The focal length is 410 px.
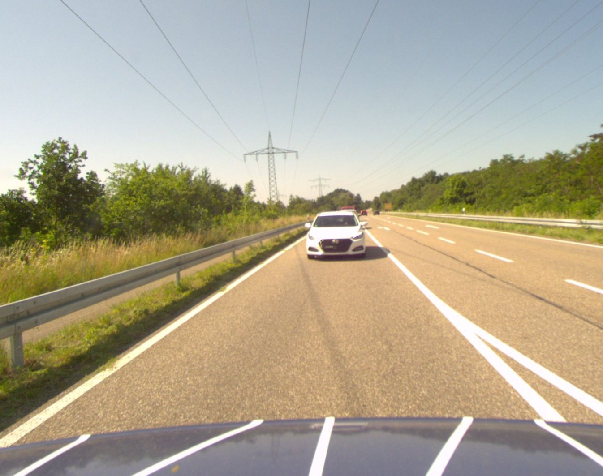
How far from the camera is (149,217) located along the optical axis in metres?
18.9

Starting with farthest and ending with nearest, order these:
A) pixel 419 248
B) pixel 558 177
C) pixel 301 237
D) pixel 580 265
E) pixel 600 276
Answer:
1. pixel 558 177
2. pixel 301 237
3. pixel 419 248
4. pixel 580 265
5. pixel 600 276

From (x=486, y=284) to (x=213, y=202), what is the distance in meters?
41.1

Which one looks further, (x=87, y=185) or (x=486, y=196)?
(x=486, y=196)

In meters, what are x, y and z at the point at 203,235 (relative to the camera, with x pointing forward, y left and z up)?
(21.60, 4.96, 0.19)

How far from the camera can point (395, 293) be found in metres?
7.85

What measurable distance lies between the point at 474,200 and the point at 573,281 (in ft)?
193

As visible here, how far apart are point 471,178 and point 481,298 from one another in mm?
55129

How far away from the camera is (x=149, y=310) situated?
7299 millimetres

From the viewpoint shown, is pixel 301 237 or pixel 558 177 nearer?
pixel 301 237

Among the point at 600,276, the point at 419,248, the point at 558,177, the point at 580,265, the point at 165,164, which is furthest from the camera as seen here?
the point at 165,164

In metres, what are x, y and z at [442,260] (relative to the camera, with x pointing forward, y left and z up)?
(12.01, -4.27, -0.67)

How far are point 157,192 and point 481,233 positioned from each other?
55.0ft

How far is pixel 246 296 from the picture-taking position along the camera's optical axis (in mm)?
8298

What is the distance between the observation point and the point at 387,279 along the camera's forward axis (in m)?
9.59

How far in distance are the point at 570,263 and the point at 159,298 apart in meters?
10.2

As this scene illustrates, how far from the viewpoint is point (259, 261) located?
13307 millimetres

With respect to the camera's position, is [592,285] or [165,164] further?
[165,164]

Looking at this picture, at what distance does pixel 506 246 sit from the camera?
14.9m

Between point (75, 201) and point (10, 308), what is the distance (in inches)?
374

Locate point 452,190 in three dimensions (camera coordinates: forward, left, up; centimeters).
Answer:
(5882, -2261, 704)

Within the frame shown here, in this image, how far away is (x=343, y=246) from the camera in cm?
1243

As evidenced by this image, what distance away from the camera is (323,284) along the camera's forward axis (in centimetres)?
918
